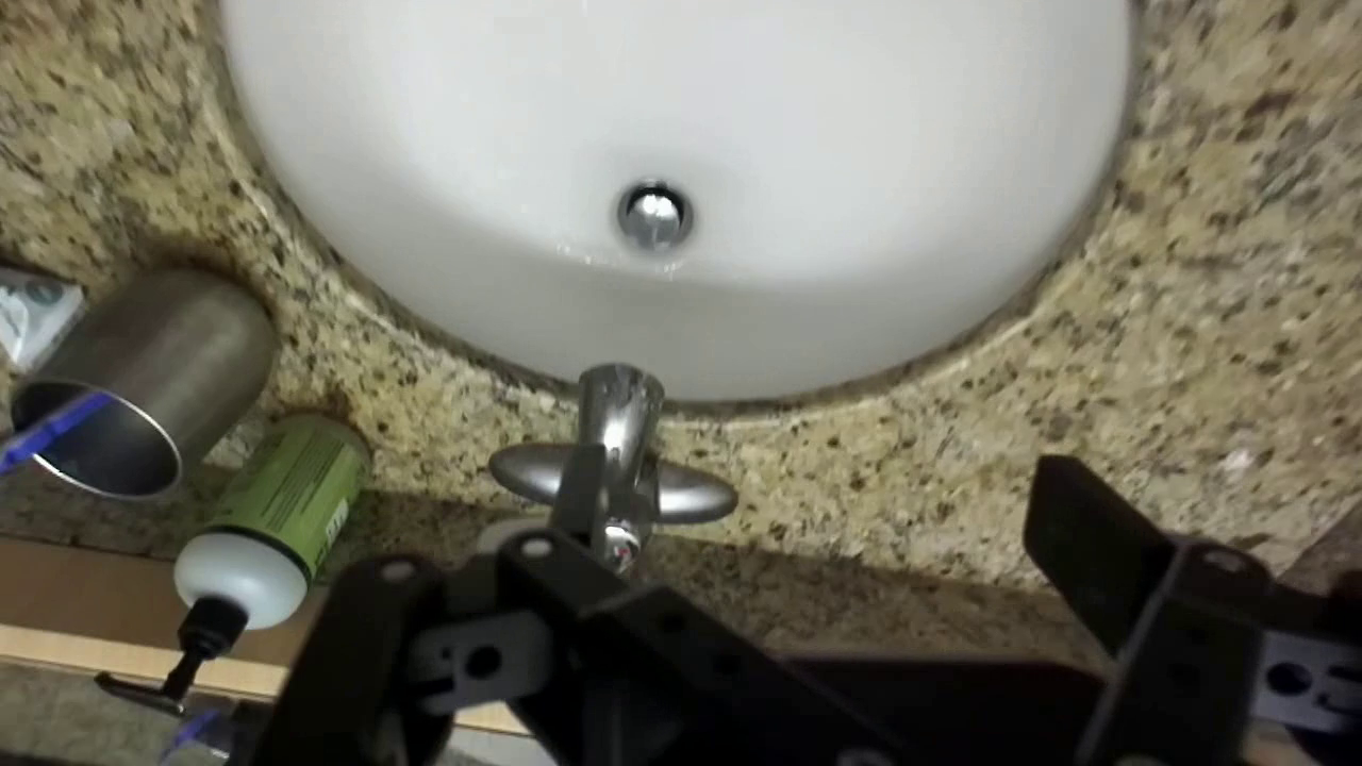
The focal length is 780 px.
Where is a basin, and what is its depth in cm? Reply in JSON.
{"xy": [720, 193], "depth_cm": 38.7}
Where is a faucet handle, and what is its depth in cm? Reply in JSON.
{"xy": [697, 498], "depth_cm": 49.4}
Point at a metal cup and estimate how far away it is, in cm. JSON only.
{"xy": [172, 344], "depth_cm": 38.6}
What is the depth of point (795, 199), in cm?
38.6
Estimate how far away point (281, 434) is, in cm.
47.4
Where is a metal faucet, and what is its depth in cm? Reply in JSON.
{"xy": [641, 490], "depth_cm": 44.9}
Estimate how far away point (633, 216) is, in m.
0.401
